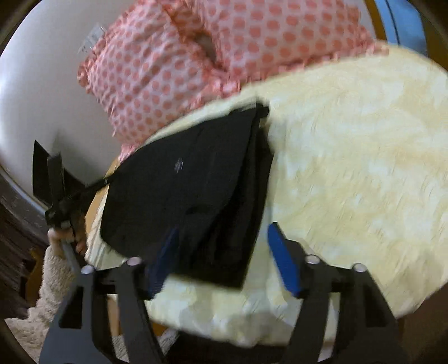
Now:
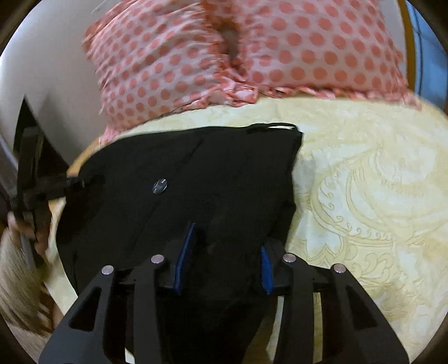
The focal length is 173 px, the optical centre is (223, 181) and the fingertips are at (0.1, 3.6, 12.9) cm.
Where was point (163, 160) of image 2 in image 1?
[172, 156]
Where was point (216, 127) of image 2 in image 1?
[212, 119]
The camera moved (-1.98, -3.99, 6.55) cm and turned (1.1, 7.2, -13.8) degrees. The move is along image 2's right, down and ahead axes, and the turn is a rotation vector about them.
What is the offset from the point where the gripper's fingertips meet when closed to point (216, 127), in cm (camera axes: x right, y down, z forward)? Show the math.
Same point in image 1: (212, 119)
Lens distortion: small
With the camera's turn undone = (212, 119) rotated by (-1.1, -7.2, 13.8) degrees = (205, 119)
Disparity in x = 205 - 216 = -11 px
Pixels from centre = 205 - 223 = -18 px
Depth = (focal length × move right - pixels from centre × move ahead) / disparity = (173 × (-1.98) - (-18) × 6.55) / (-11) = (-342.54 - (-117.9)) / (-11) = -224.64 / (-11) = 20.4 cm
Right of the camera ≈ -0.9 cm
Down from the camera ≈ -6.7 cm
From the fingertips = (right, down, depth) - fingertips = (-0.9, -6.7, 20.4) - (0.1, 3.6, 12.9) = (-1.0, -10.3, 7.5) cm
Between the fingers? no
